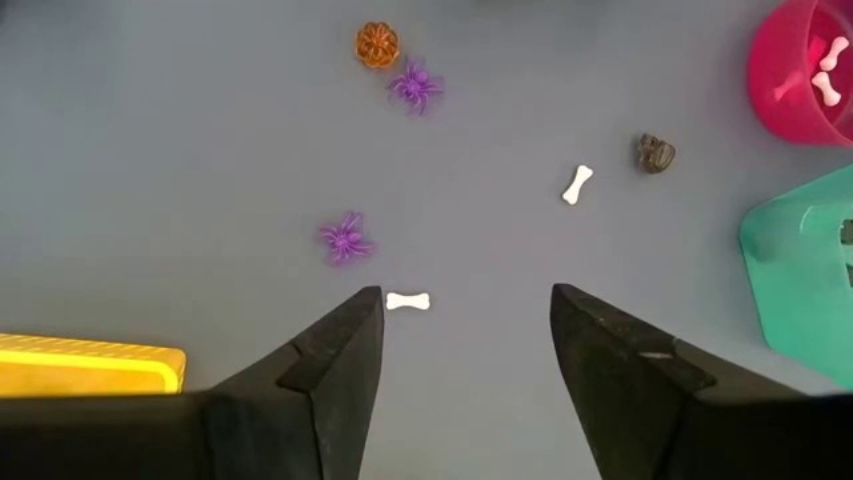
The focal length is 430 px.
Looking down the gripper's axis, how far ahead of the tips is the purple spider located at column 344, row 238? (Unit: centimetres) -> The purple spider located at column 344, row 238 is 13.0 centimetres ahead.
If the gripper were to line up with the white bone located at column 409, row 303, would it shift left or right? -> I'd say left.
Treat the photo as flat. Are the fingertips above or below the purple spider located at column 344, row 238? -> The fingertips appear below the purple spider located at column 344, row 238 in the photo.
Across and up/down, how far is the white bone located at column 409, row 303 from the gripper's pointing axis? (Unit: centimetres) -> Go 2.0 centimetres left and 6.7 centimetres down.
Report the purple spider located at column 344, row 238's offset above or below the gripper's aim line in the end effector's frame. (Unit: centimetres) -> You'd move 2.9 centimetres down.
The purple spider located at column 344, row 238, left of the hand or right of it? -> Hmm, left.
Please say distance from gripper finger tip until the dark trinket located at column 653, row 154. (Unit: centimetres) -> I estimate 21.8 centimetres.
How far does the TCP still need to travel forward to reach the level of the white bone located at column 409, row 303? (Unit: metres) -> 0.125 metres forward.
